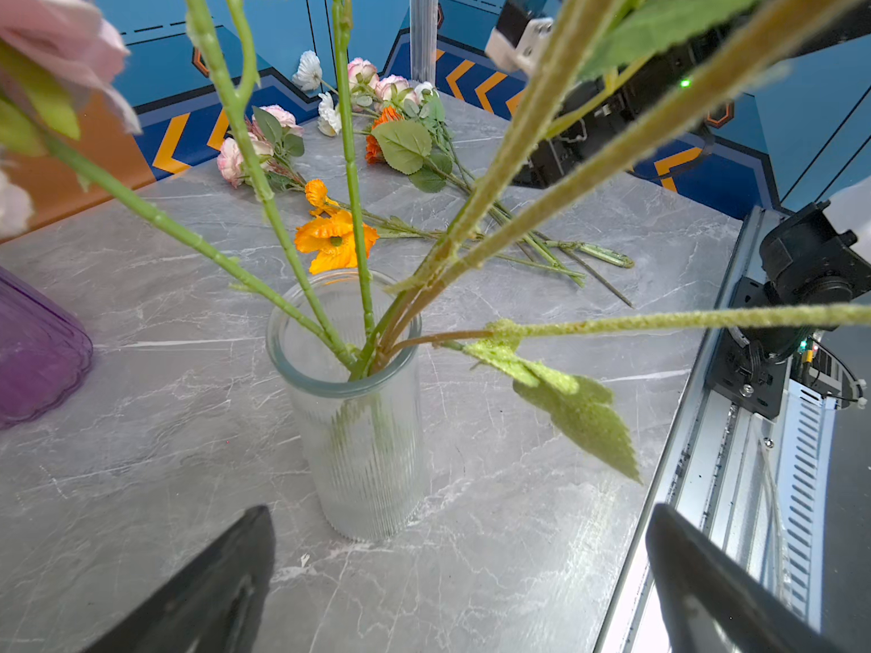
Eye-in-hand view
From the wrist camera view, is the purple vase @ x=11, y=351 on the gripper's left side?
Yes
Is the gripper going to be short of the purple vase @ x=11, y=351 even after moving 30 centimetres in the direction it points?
No
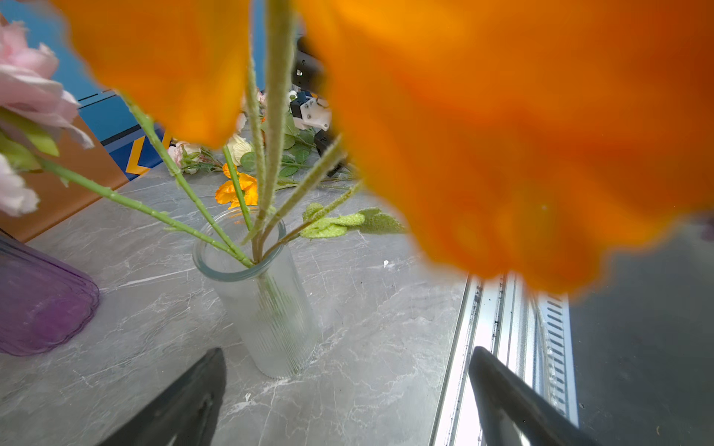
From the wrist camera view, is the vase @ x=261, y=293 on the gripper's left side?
Yes
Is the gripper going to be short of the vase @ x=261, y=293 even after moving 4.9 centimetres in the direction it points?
Yes
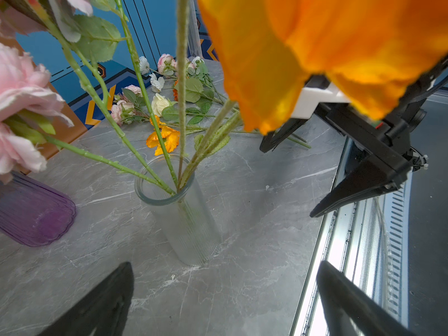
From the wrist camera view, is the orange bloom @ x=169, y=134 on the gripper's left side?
Yes
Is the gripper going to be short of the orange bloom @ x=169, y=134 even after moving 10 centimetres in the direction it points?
Yes
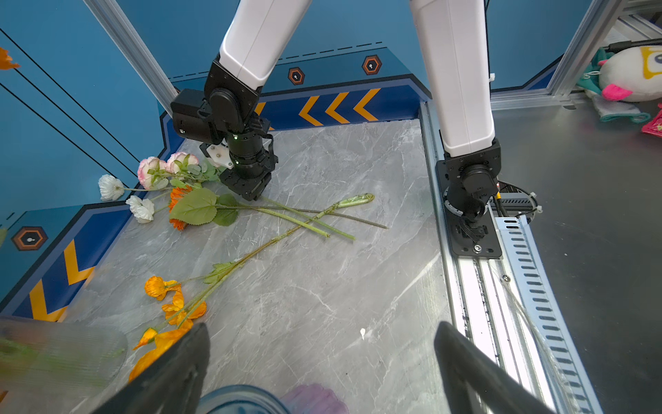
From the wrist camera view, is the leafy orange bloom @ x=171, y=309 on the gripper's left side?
Yes
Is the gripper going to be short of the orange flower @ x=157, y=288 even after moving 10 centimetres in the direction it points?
Yes
